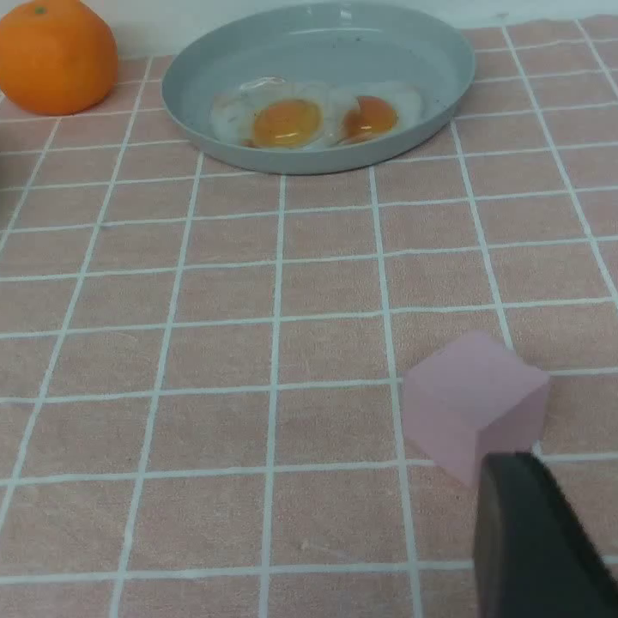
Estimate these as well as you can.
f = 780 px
Imagine arms parked at each side of the frame. Which arm, right or left, would need to stretch more to reach the pink cube at <476, 393>? -> Left.
Measured horizontally, which side edge of the photo is a longer distance from the pink cube at <476, 393>: left or right? -> Left.
